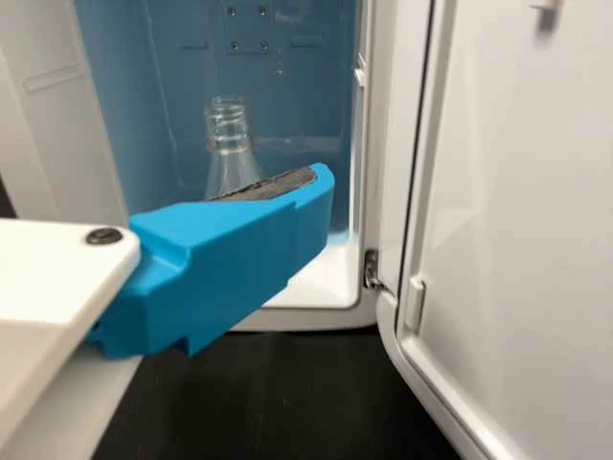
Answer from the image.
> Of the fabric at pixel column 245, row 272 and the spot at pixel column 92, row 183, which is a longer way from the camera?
Not in view.
> I want to know how far the spot at pixel column 207, row 375 is from the spot at pixel column 137, row 82. Don't use digits.
Twenty-eight centimetres.
> Can you tell how far the spot at pixel column 542, row 263 is from the camera? Don't use digits.
Seventeen centimetres.
> Is a door in the frame? (Y/N)
Y.
